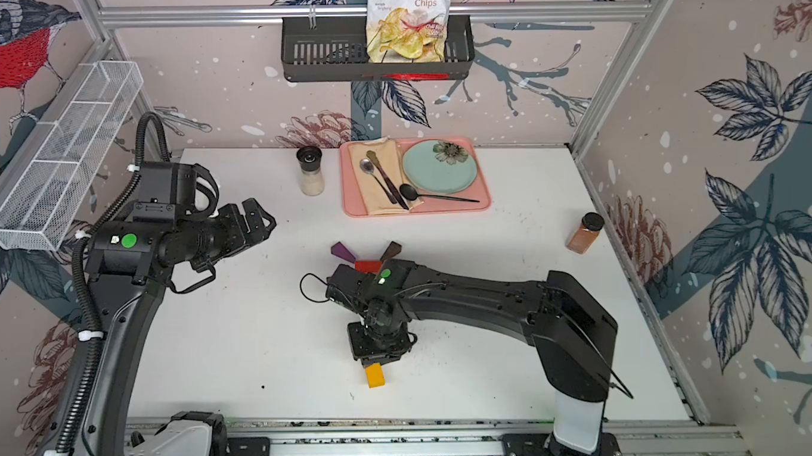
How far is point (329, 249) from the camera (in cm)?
100.8
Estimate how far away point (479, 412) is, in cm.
79.7
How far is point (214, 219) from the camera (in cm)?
61.7
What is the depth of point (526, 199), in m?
1.115
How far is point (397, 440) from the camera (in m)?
0.777
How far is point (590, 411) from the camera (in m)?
0.537
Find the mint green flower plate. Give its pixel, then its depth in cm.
(428, 166), 117.4 cm
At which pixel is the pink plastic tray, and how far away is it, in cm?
(394, 177), 115.3 cm
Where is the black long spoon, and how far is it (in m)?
(408, 191), 1.108 m
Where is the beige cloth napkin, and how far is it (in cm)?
(375, 200), 110.6 cm
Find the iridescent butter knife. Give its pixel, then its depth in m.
(401, 201), 1.104 m
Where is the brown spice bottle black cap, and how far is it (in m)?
(580, 241), 0.976 m
